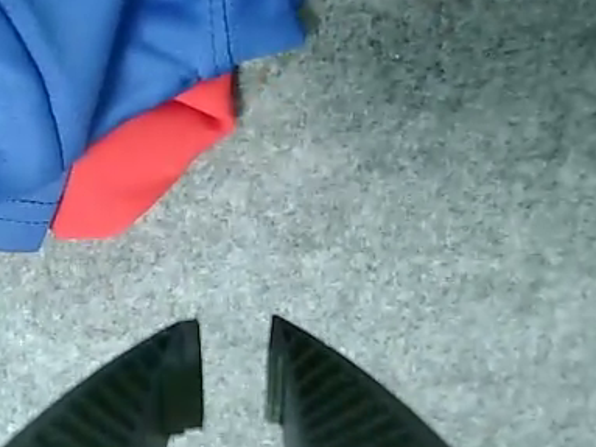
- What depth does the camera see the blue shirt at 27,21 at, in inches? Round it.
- It's about 6 inches away.
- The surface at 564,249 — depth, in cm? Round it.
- It's roughly 20 centimetres from the lens.
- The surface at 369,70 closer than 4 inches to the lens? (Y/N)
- N
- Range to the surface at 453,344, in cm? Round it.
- Roughly 21 centimetres from the viewpoint.
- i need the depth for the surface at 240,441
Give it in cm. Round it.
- Somewhere near 22 centimetres.
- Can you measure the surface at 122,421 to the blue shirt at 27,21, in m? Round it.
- About 0.09 metres apart.
